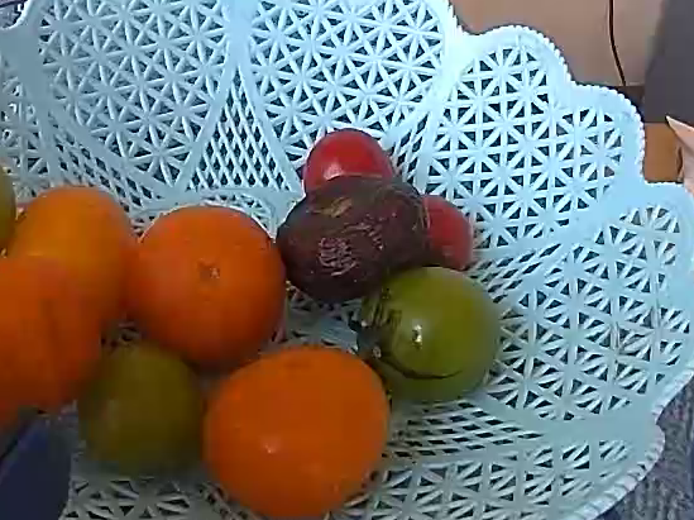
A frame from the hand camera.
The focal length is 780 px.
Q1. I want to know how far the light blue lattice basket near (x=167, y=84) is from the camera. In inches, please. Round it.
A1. 10 inches from the camera.

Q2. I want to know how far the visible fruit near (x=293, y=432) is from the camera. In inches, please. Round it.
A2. 6 inches from the camera.

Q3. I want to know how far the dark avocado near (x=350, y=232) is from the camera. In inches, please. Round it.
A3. 7 inches from the camera.

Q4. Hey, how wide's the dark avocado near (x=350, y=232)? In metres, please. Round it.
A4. It measures about 0.04 metres.

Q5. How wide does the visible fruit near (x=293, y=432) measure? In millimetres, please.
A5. Looks like 37 millimetres.

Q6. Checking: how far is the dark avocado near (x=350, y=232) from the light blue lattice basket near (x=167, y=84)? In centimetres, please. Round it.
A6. 10 centimetres

